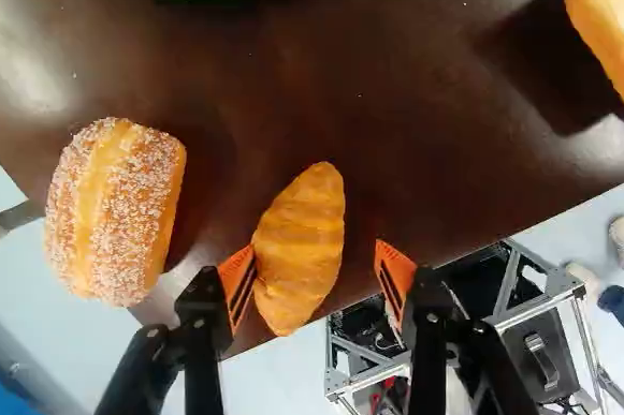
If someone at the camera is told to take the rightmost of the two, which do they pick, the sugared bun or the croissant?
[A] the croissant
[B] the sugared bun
A
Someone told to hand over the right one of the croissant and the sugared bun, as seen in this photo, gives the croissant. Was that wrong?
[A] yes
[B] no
B
